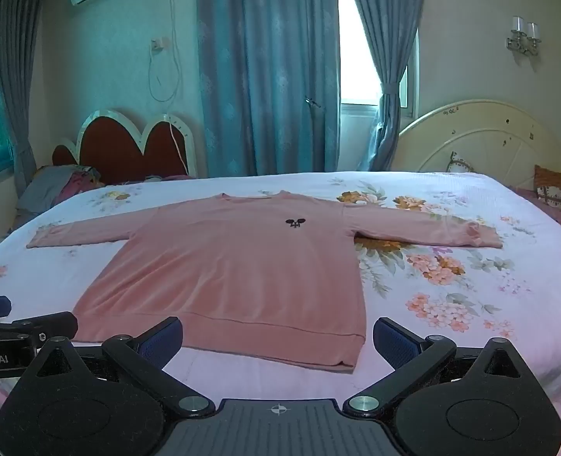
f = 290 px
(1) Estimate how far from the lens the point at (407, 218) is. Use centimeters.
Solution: The depth is 63.2 cm.
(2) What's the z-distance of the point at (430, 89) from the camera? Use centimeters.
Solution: 145.9 cm.
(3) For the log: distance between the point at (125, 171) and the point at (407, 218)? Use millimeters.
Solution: Approximately 1889 mm.
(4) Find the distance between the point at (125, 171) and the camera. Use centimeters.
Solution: Roughly 183.8 cm.
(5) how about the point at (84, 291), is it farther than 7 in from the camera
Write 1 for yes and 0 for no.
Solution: 1
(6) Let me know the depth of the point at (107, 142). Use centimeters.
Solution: It's roughly 176.0 cm from the lens.
